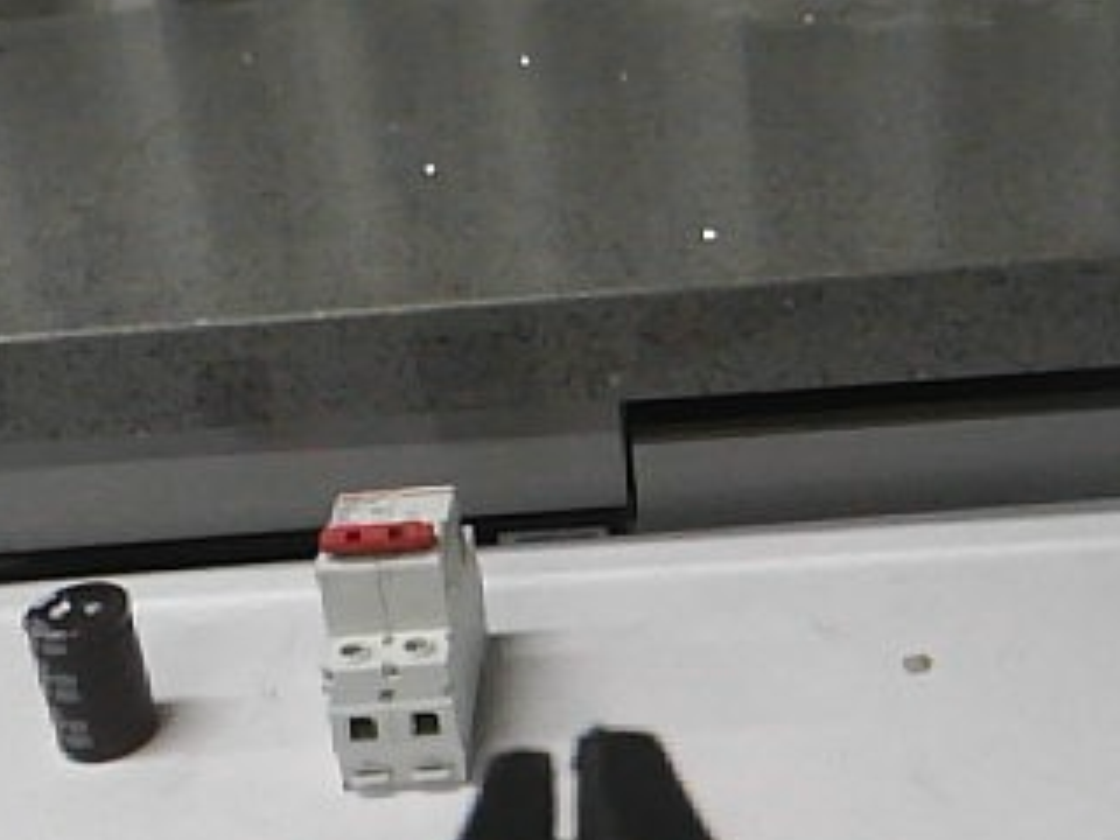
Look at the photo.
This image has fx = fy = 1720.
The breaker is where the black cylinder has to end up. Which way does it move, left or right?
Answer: right
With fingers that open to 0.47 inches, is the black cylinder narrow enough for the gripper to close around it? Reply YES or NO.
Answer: NO
